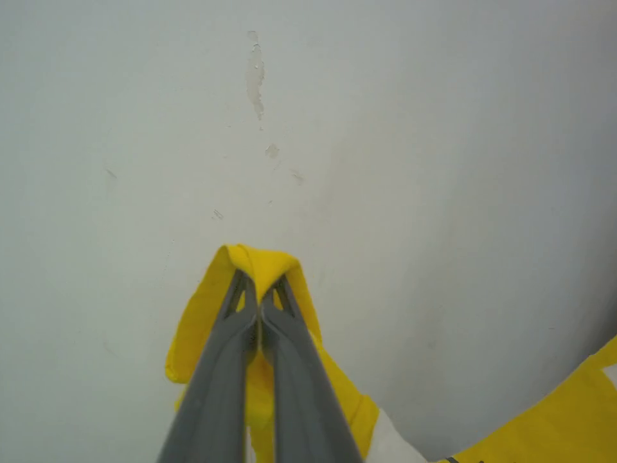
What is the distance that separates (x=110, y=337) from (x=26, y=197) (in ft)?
0.623

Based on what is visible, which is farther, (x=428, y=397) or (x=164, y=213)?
(x=428, y=397)

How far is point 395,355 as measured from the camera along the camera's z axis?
557mm

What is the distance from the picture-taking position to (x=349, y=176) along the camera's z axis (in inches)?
17.10

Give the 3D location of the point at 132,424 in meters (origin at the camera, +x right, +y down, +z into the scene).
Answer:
(-0.239, 0.265, 0.409)

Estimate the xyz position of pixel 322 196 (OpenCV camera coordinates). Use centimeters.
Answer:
(1.7, -4.7, 42.7)

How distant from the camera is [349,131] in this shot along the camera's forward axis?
1.370 feet

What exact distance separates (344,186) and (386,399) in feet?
1.292

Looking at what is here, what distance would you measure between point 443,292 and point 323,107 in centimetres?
36.4

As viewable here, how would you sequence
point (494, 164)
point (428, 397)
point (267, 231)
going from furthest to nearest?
point (428, 397) → point (494, 164) → point (267, 231)

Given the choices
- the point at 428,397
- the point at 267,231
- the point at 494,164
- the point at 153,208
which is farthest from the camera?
the point at 428,397

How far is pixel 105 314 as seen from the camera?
359 mm

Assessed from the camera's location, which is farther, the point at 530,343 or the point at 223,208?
the point at 530,343

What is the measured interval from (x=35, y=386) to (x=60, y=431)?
0.077 metres

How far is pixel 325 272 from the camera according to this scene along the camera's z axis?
461 millimetres

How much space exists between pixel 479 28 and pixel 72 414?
746 mm

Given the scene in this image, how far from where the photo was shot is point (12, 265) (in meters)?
0.307

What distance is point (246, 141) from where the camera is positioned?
1.215 ft

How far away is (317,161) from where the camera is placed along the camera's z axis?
1.351 ft

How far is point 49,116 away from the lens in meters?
0.285

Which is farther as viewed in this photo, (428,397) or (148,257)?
(428,397)

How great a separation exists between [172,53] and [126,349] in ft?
1.172

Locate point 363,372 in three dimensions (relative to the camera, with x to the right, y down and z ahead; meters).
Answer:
(0.089, 0.230, 0.541)
